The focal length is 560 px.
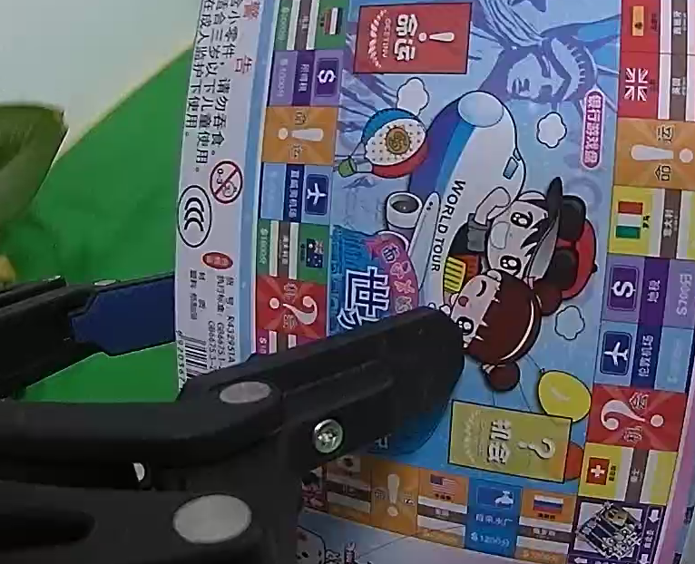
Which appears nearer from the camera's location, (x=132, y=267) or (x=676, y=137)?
(x=676, y=137)

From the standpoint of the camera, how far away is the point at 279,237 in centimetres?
13.1

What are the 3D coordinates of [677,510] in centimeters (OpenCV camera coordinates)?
(6.4, 5.1, 9.5)

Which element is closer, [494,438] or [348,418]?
[348,418]

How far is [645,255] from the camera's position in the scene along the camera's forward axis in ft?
0.306

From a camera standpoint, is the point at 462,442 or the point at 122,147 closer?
the point at 462,442

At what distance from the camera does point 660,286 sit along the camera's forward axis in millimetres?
92

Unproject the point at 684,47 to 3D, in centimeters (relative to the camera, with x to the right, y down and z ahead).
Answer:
(6.1, -4.3, 8.3)

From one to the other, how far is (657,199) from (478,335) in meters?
0.045

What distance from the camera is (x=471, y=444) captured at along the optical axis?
0.115 meters

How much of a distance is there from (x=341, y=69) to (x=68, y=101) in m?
0.783

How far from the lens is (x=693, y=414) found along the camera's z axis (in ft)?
0.298

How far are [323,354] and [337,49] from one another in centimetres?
6.9

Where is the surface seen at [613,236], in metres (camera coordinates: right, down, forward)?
(0.050, -0.008, 0.096)

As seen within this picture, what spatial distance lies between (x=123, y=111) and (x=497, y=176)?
31.52 inches

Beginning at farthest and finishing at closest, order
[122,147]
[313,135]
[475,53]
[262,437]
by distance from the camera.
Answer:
[122,147] → [313,135] → [475,53] → [262,437]

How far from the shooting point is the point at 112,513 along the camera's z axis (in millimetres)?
54

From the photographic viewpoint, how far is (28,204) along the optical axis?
1.116 ft

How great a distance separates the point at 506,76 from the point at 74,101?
2.695 feet

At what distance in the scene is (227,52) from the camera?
5.22 inches

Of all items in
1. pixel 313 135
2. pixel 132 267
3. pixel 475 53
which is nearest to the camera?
pixel 475 53

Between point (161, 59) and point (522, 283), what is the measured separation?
0.907 meters

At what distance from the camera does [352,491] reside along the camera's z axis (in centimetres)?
12.8
